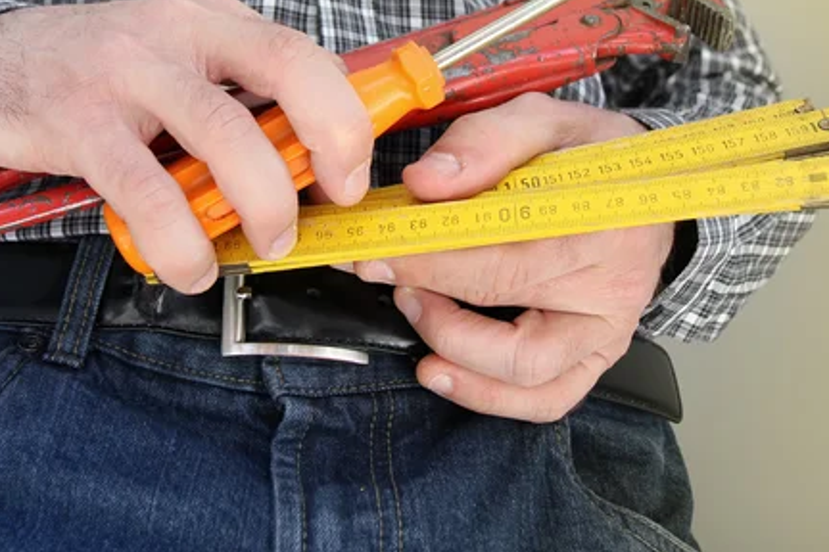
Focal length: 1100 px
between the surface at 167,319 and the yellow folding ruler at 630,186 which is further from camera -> The surface at 167,319 sits farther back.
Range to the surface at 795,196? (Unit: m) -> It's about 0.305 m away.
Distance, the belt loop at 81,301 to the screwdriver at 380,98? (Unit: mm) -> 135 mm or so.
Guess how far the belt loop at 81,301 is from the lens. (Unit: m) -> Roughly 0.379 m.
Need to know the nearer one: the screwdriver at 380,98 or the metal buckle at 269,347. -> The screwdriver, it seems.
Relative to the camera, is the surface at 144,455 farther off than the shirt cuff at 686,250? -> nope
